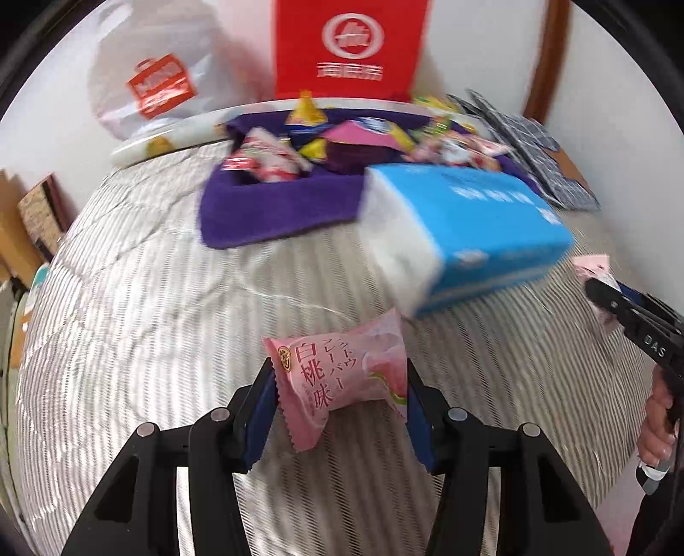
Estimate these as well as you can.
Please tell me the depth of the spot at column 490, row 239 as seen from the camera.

Somewhere near 4.7 in.

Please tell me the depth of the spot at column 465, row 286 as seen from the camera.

Somewhere near 5.4 in.

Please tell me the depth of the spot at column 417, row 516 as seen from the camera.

Somewhere near 3.5 in.

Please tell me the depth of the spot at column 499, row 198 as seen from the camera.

Somewhere near 5.6 in.

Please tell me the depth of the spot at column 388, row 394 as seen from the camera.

Somewhere near 4.0 in.

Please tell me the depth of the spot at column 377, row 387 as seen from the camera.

Somewhere near 4.0 in.

